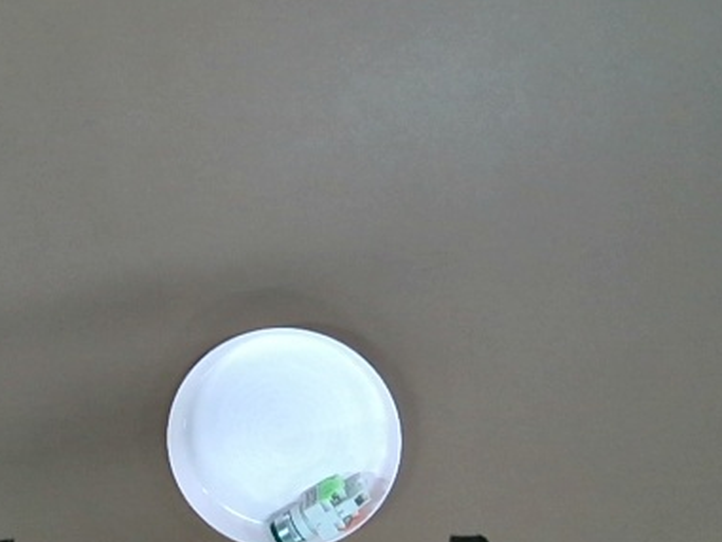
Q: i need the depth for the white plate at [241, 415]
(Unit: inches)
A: Approximately 22.8 inches.
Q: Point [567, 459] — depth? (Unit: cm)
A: Approximately 60.4 centimeters.
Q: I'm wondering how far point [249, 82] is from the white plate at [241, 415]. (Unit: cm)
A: Looks like 26.0 centimeters.
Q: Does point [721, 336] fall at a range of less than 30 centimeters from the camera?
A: no
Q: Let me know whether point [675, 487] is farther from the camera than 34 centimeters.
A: yes
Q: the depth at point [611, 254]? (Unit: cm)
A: 58.5 centimeters, roughly.
